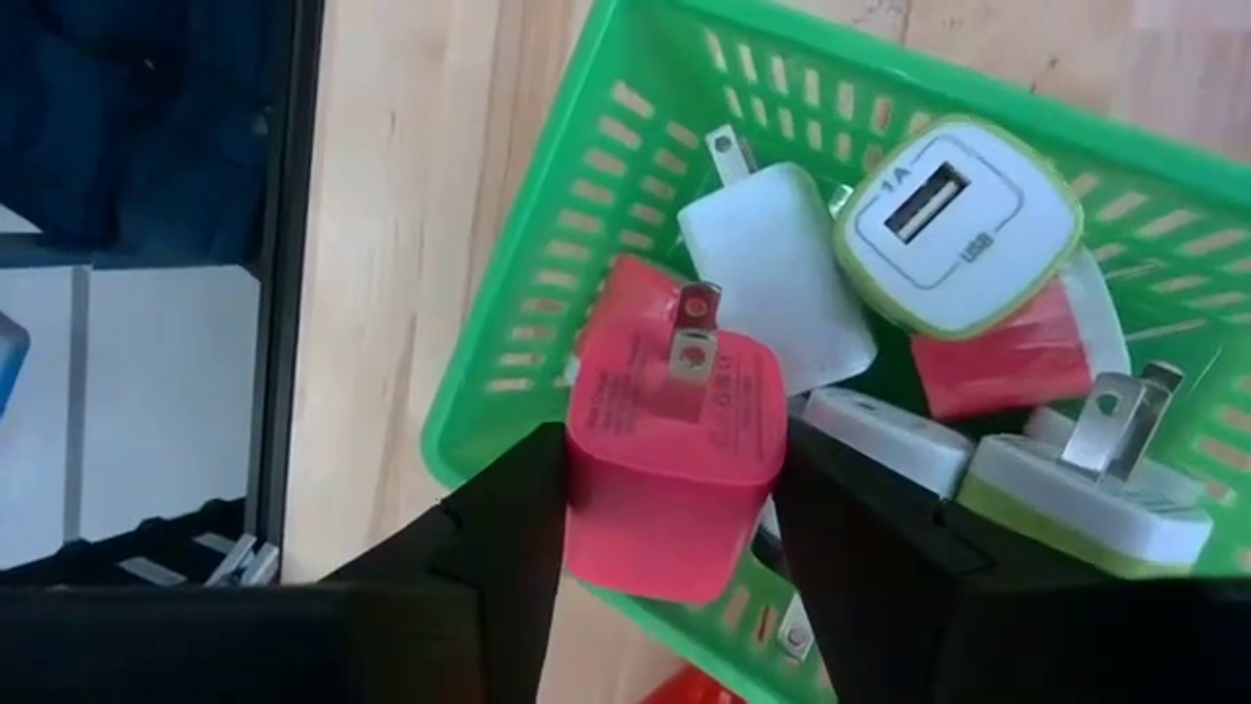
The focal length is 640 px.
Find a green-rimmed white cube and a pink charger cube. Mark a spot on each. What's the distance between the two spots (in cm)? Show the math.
Green-rimmed white cube: pixel (960, 206), depth ≈ 10.8 cm
Pink charger cube: pixel (673, 440), depth ≈ 9.5 cm
Offset across the image ≈ 6.2 cm
Depth offset = 10.8 - 9.5 = 1.3 cm
Total distance = sqrt(offset across the image^2 + depth offset^2) = sqrt(6.2^2 + 1.3^2) = 6.3 cm
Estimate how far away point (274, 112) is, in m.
0.231
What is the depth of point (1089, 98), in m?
0.139
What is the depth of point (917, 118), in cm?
12.0
